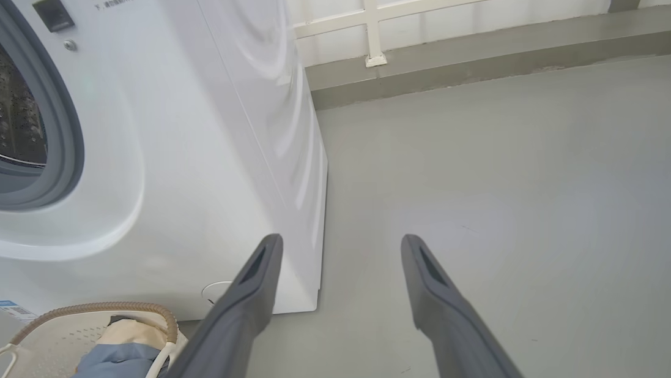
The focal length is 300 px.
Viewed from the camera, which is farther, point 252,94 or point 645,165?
point 645,165

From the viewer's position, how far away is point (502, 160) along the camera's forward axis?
0.644 m

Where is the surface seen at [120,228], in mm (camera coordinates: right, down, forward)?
(-252, 46, 345)

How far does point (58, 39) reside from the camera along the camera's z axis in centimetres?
21.9

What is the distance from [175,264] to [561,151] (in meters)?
0.741

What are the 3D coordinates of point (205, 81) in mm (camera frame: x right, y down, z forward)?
(-98, -82, 227)

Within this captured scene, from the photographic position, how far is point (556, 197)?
21.32 inches

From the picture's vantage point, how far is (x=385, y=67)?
0.965 metres

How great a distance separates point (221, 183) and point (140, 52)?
0.125 metres

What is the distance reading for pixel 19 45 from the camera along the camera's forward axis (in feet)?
0.720

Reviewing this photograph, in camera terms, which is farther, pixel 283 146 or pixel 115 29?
pixel 283 146

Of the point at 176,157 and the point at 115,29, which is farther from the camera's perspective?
the point at 176,157

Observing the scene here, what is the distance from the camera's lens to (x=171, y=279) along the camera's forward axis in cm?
40.5

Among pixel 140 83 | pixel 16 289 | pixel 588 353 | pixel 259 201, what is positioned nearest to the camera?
pixel 140 83

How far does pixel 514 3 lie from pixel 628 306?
0.950 m

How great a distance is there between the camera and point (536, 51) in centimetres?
85.1

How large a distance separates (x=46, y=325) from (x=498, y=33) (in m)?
1.334

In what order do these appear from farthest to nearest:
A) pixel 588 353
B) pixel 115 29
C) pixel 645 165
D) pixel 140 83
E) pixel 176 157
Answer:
pixel 645 165 > pixel 588 353 > pixel 176 157 > pixel 140 83 > pixel 115 29

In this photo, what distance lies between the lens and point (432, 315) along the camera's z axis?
0.080 meters

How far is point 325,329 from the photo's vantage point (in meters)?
0.455

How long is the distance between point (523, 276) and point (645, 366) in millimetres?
163

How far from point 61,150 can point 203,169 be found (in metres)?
0.148

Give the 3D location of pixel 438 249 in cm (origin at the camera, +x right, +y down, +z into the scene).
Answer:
(17.7, 10.4, 51.7)
